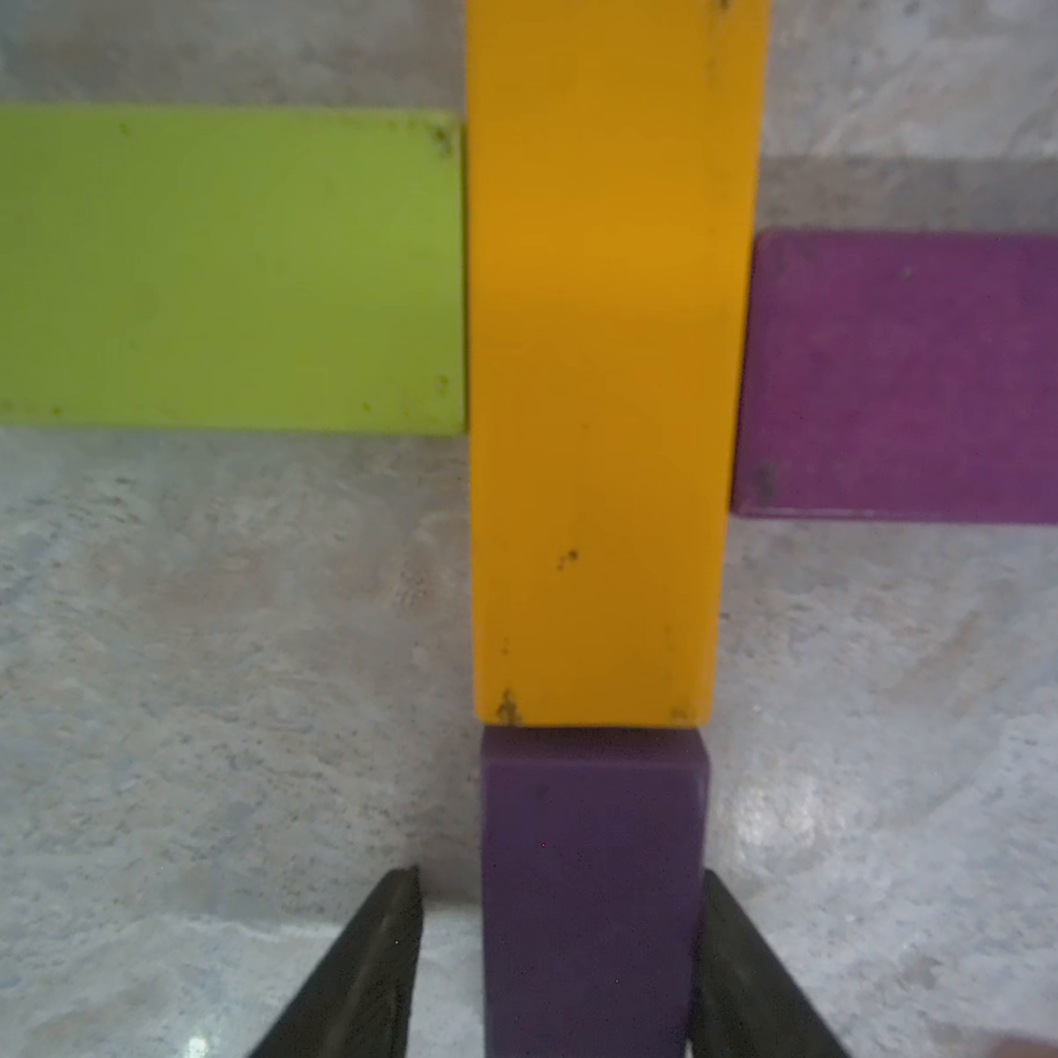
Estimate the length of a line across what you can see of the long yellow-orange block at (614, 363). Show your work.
True span ≈ 2.8 cm
Edges: (470, 363), (741, 363)
Span in pixels = 741 - 470 = 271 px
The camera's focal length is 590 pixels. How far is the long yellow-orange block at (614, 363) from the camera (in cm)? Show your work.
Depth = focal length · true span / span in pixels = 590 · 2.8 / 271 = 6.1 cm
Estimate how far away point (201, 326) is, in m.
0.062
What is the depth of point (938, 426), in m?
0.064
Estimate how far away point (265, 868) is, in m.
0.092
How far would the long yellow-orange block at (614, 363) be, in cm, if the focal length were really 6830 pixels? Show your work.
Depth = focal length · true span / span in pixels = 6830 · 2.8 / 271 = 70.6 cm
